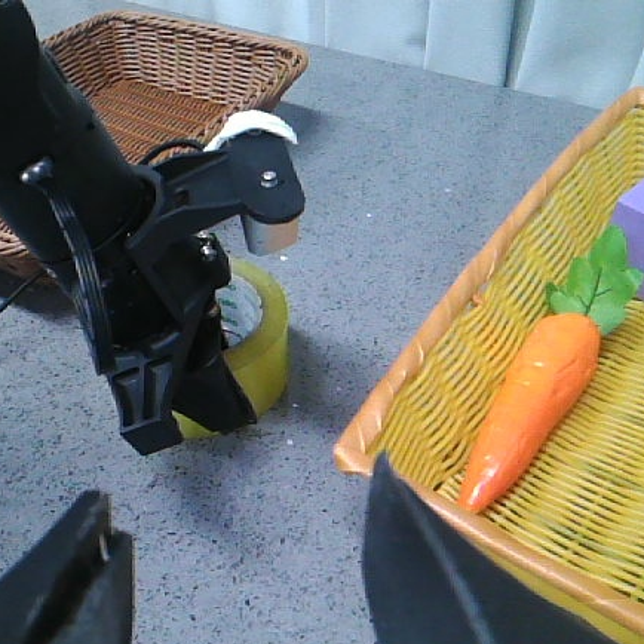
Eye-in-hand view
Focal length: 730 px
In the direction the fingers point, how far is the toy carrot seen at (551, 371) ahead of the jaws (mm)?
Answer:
~252mm
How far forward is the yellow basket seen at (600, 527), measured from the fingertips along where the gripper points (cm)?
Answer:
~20.0cm
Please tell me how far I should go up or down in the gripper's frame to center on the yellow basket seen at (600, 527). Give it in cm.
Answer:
13.6cm down
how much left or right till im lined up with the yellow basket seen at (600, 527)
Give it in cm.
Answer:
17.2cm right
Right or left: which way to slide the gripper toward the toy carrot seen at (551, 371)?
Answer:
Right
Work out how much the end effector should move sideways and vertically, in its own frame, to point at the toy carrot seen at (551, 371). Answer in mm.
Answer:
161mm right, 78mm down
